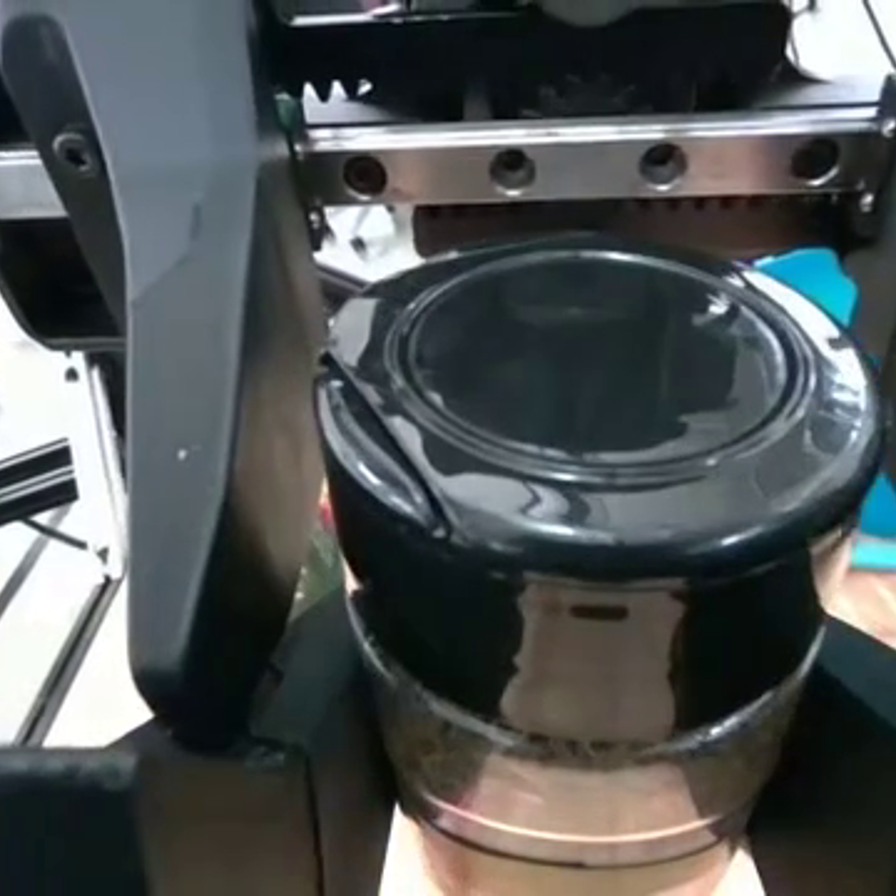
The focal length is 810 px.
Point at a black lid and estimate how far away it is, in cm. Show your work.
Pixel: (601, 396)
Opposite edges: (322, 406), (877, 406)
Apparent size = 877 - 322 = 555 px
Physical size ≈ 4.0 cm
Distance from the camera = focal length * physical size / apparent size = 810 * 4.0 / 555 = 5.8 cm
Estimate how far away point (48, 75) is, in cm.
9.1
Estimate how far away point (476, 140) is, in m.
0.11
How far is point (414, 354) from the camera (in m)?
0.06
